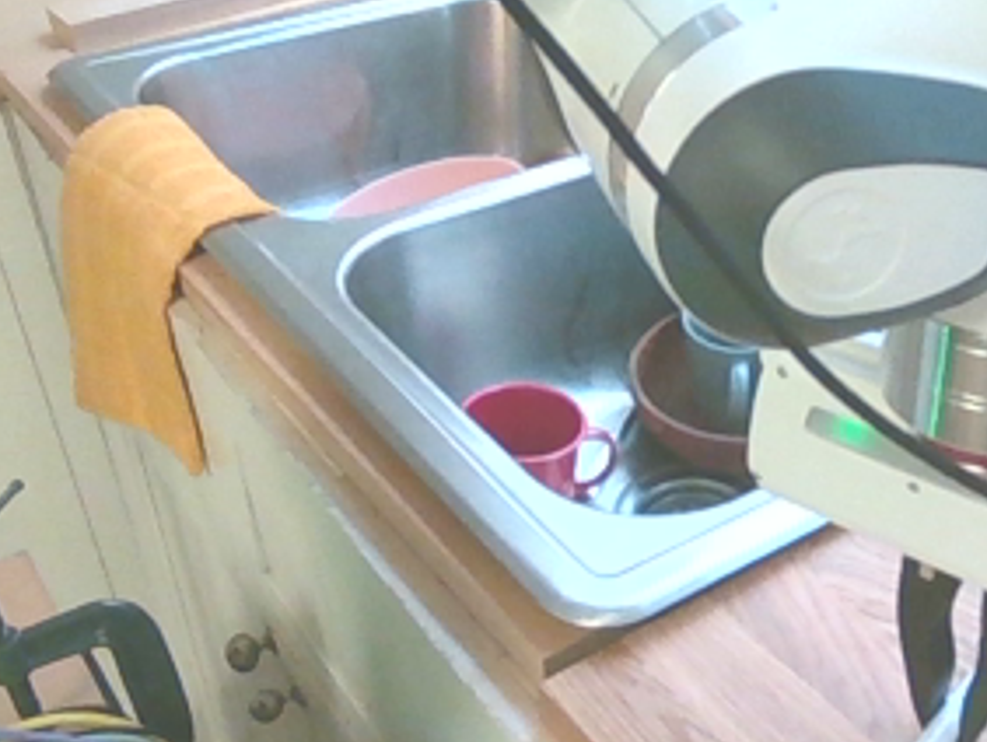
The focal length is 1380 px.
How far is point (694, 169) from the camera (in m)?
0.366
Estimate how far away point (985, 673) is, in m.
0.544
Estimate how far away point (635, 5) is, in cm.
42.8
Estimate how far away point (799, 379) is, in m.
0.526
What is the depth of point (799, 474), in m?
0.550
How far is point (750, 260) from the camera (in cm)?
37.0
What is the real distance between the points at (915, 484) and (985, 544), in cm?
3.3
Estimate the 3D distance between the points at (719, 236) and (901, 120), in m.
0.056
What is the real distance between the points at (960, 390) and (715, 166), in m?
0.130
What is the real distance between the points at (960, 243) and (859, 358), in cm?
13.3
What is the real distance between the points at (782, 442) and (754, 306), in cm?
17.4
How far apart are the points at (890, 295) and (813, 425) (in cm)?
15.6
